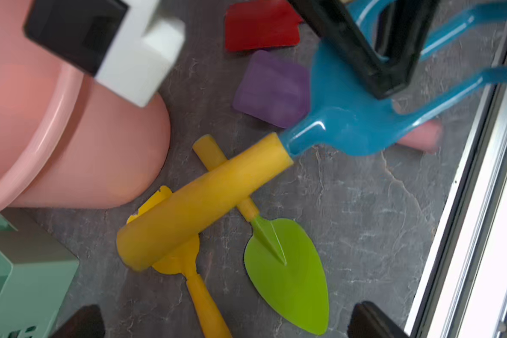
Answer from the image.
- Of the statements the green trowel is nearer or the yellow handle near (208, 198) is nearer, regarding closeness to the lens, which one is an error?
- The green trowel is nearer.
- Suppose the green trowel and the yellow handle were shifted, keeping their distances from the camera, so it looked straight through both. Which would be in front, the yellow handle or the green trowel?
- The yellow handle.
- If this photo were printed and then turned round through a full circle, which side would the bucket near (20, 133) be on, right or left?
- Left.
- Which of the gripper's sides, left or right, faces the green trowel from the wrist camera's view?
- Right.
